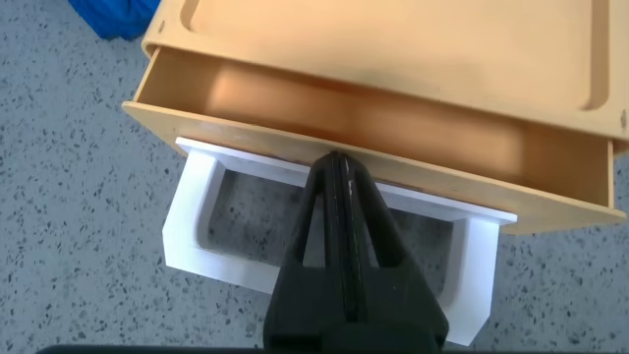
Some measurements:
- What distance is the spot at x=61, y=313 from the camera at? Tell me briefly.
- The spot at x=61, y=313 appears at a camera distance of 18 centimetres.
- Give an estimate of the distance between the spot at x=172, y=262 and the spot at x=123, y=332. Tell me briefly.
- The distance separating the spot at x=172, y=262 and the spot at x=123, y=332 is roughly 7 centimetres.
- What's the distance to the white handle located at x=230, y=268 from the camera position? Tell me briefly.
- The camera is separated from the white handle located at x=230, y=268 by 14 centimetres.
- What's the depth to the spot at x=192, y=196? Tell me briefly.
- The camera is separated from the spot at x=192, y=196 by 15 centimetres.
